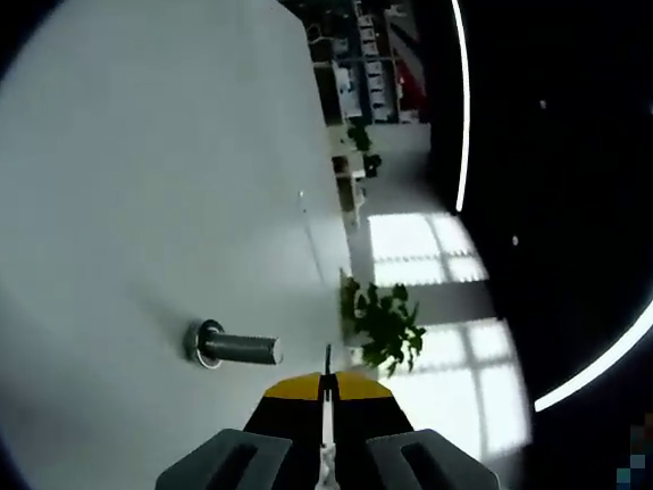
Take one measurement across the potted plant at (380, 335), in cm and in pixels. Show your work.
Actual size ≈ 34.1 cm
Edges: (376, 368), (386, 293)
Size in the image = sqrt((386 - 376)^2 + (368 - 293)^2) = 76 px
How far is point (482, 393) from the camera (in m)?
1.96
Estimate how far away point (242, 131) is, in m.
0.24
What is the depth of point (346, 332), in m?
0.97
